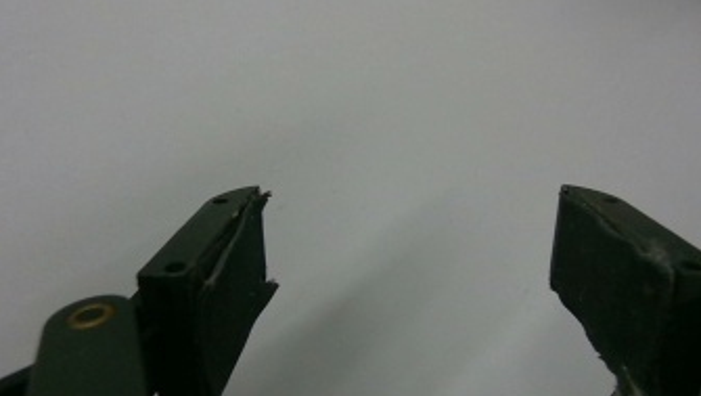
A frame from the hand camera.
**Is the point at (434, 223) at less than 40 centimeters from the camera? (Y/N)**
Y

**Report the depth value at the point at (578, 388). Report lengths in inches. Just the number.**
6.3

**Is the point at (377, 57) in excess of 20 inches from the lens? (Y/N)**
N

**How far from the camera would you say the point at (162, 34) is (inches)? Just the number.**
8.0

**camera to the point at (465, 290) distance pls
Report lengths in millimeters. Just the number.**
172

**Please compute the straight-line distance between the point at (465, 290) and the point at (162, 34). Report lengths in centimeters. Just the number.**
16.9

